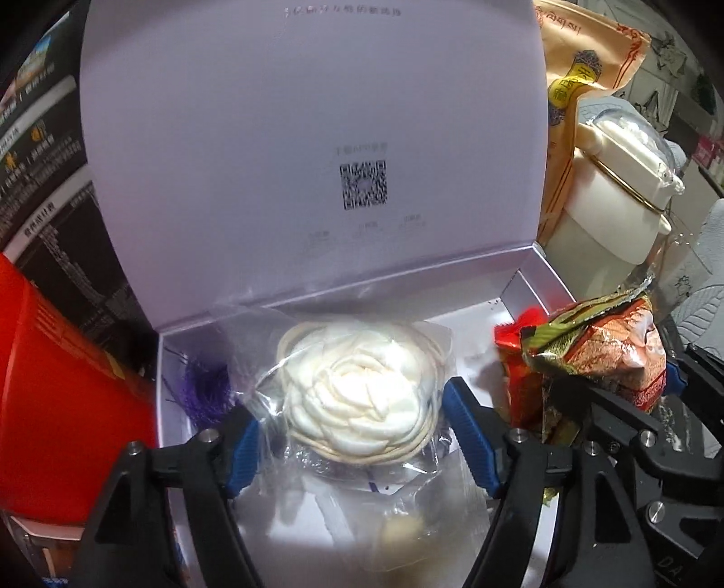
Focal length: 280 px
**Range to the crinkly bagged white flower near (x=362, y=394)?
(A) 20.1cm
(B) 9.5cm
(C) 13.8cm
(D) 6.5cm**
B

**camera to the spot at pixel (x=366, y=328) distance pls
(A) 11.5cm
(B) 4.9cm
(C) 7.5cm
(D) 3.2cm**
A

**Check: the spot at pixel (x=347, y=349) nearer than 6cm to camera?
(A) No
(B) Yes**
A

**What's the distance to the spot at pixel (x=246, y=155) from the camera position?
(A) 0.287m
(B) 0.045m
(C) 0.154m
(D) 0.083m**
D

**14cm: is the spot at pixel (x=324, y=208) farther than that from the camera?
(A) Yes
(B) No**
B

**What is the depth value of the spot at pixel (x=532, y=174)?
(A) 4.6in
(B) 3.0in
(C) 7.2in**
A

